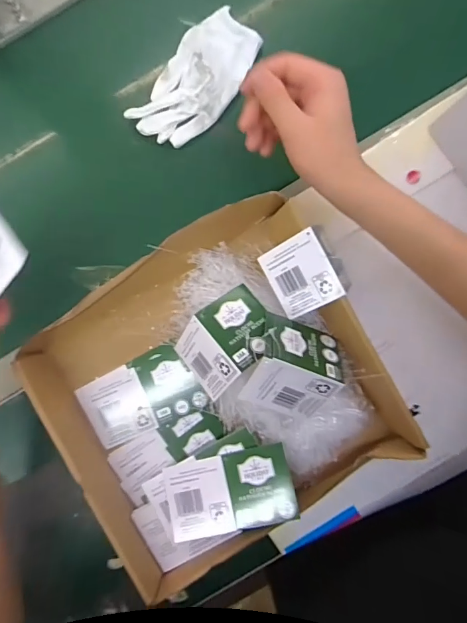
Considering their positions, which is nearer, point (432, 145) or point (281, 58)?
point (281, 58)

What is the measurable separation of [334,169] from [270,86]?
88 millimetres

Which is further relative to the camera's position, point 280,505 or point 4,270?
point 280,505

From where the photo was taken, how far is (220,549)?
377 mm

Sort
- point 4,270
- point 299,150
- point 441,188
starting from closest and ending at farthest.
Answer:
point 4,270
point 299,150
point 441,188

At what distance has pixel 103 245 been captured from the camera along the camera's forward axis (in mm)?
791

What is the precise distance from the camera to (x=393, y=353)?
42.0 centimetres

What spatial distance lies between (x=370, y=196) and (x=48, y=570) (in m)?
0.501

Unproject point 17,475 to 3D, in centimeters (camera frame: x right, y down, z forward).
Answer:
(-24.5, 18.5, 44.2)

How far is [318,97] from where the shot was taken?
0.324 m

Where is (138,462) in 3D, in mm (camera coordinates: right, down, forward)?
(-102, 161, 417)

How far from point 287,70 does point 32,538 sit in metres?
0.536

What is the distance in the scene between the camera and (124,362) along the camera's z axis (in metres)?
0.419

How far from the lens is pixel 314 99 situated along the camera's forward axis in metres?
0.325

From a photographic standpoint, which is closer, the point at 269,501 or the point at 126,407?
the point at 269,501

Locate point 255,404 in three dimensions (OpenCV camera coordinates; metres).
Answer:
(0.021, 0.090, 0.376)

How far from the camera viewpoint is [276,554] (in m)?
0.420

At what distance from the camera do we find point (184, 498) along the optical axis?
1.271 ft

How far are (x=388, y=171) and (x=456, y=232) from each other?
131 mm

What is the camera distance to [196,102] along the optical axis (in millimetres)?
420

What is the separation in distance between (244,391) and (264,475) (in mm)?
87

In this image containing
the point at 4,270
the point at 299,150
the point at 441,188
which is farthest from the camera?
the point at 441,188

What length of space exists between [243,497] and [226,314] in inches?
7.01
